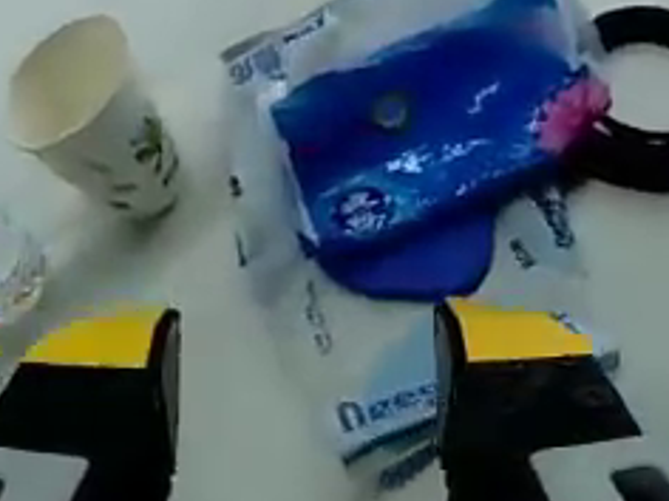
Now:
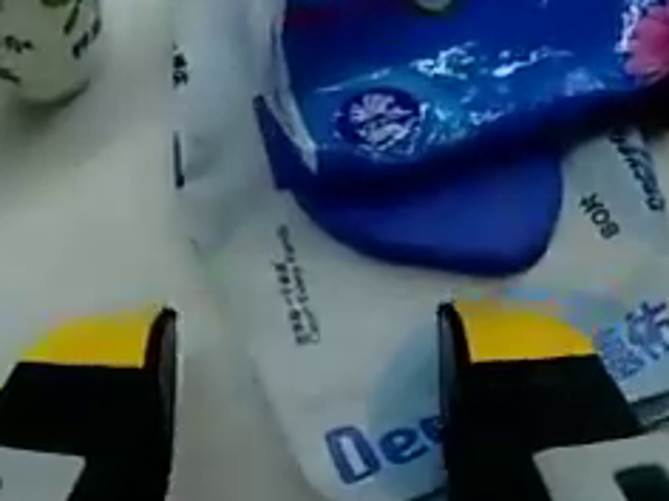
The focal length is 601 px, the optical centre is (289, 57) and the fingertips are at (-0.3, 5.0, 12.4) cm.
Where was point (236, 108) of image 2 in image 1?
[274, 210]
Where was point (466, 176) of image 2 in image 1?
[423, 238]
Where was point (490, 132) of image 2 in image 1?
[435, 209]
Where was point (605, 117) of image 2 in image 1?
[524, 183]
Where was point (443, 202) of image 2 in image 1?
[408, 257]
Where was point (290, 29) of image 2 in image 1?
[295, 160]
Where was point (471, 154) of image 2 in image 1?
[425, 224]
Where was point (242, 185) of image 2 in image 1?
[283, 258]
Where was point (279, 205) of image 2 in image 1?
[308, 268]
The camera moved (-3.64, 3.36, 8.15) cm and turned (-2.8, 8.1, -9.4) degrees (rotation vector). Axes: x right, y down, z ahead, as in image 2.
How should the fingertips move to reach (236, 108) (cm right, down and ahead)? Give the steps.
Same point in image 1: (274, 210)
Lens distortion: small
Without the rotation = (274, 210) rotated by (2.8, -8.1, 9.4) degrees = (166, 170)
Shift in x = 166 − 236 = -70 px
Pixels from centre = 166 − 289 = -123 px
Depth = (focal length × move right − pixels from centre × move ahead) ÷ shift = (601 × (-3.64) − (-123) × 8.15) ÷ (-70) = (-2187.64 − (-1002.45)) ÷ (-70) = -1185.19 ÷ (-70) = 16.9 cm
Right of the camera = (x − centre x) × depth ÷ focal length = (236 − 289) × 16.9 ÷ 601 = -1.5 cm
Down from the camera = (y − centre y) × depth ÷ focal length = (108 − 57) × 16.9 ÷ 601 = 1.4 cm
From the fingertips = (right, down, depth) − fingertips = (-1.5, 1.4, 16.9) − (-0.3, 5.0, 12.4) = (-1.2, -3.6, 4.5) cm
Between the fingers? no
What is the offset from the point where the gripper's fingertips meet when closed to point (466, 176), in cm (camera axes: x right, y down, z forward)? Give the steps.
Same point in image 1: (423, 238)
Lens distortion: small
Without the rotation = (423, 238) rotated by (2.8, -8.1, 9.4) degrees = (307, 216)
Shift in x = 307 − 466 = -159 px
Pixels from centre = 307 − 289 = 18 px
Depth = (focal length × move right − pixels from centre × move ahead) ÷ shift = (601 × (-3.64) − 18 × 8.15) ÷ (-159) = (-2187.64 − 146.7) ÷ (-159) = -2334.34 ÷ (-159) = 14.7 cm
Right of the camera ≈ 4.5 cm
Down from the camera ≈ 3.1 cm
From the fingertips = (right, down, depth) − fingertips = (4.5, 3.1, 14.7) − (-0.3, 5.0, 12.4) = (4.8, -1.9, 2.3) cm
Between the fingers? no
